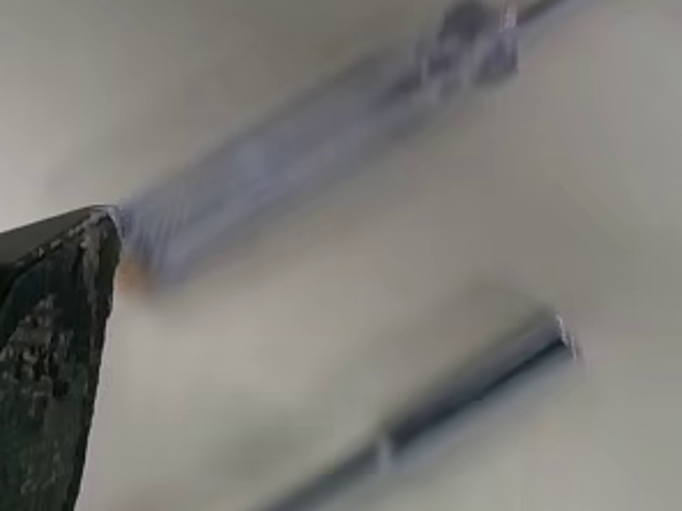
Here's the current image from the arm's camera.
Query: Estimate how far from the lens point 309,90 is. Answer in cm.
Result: 13.5 centimeters.
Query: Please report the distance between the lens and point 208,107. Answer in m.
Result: 0.137 meters.
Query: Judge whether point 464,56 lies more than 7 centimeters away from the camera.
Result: Yes.
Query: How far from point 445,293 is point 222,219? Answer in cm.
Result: 3.6 centimeters.
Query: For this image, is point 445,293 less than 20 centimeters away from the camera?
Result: Yes.
